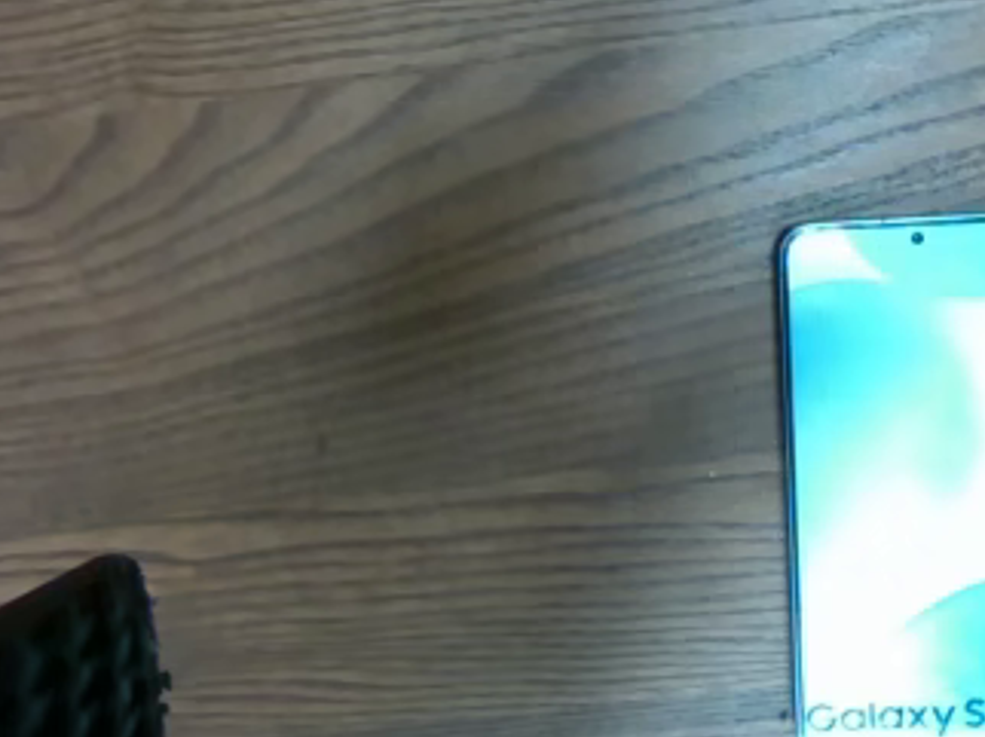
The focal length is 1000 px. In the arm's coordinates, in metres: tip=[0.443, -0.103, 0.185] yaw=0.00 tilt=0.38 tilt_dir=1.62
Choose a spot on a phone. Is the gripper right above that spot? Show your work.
Phone: at (919, 295)
Where the gripper would land: (648, 326)
Gap right in the picture ≈ 0.074 m
Gap up in the picture ≈ 0.011 m
Picture right, in the arm's axes = (cos(yaw), sin(yaw)) = (cos(0.00), sin(0.00)) = (1.000, 0.000)
Picture up, in the arm's axes = (-sin(yaw), cos(yaw)) = (0.000, 1.000)
Move = gap right × picture right + gap up × picture up = 0.074 × (1.000, 0.000) + 0.011 × (0.000, 1.000) = (0.074, 0.011) m
New position = tip + move = (0.443, -0.103) + (0.074, 0.011) = (0.517, -0.092) m
Distance to move = √(0.074² + 0.011²) = 0.075 m
Lined up (within 0.02 m)? 0.075 ≥ 0.02, so no
